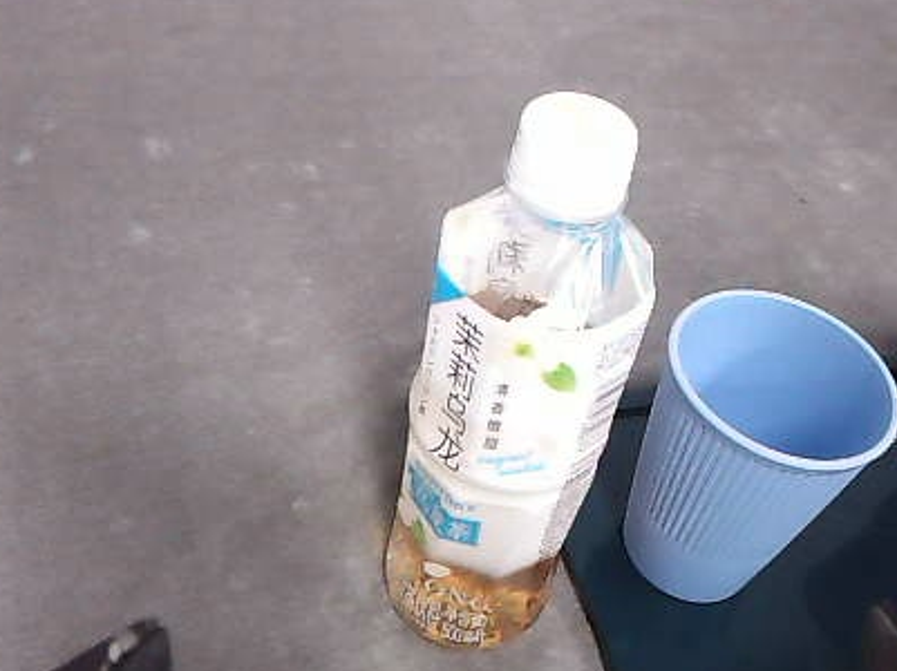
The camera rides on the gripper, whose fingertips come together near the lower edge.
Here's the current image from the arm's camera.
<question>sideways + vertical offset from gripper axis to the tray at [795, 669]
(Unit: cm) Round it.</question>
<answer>11 cm to the right; 17 cm down</answer>
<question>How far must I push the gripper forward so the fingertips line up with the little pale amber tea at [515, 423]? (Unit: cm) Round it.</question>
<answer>about 16 cm</answer>
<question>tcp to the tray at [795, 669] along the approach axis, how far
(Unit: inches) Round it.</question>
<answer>about 9 in</answer>
